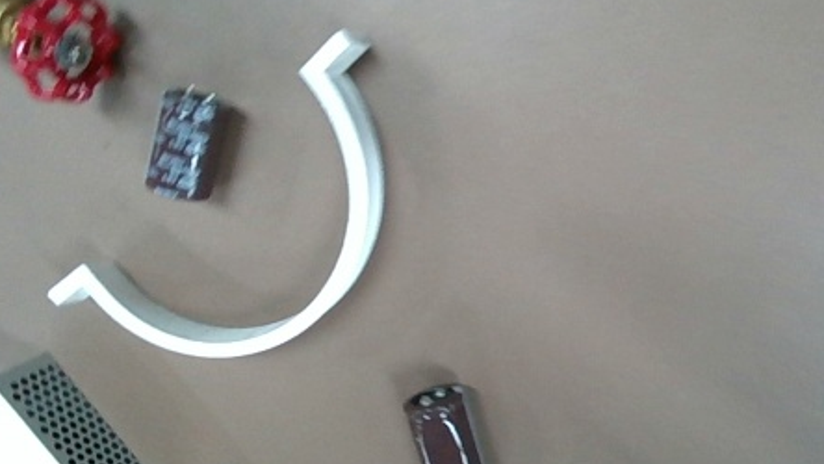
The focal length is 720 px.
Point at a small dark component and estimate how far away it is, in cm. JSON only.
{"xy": [186, 143], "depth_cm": 32.3}
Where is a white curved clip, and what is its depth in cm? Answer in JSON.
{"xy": [316, 309], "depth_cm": 33.5}
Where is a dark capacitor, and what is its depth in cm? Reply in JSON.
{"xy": [450, 455], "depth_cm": 34.0}
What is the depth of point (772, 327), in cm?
32.9
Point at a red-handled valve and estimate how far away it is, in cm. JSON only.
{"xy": [64, 43], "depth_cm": 30.8}
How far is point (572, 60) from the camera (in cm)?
31.8
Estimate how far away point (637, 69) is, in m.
0.32
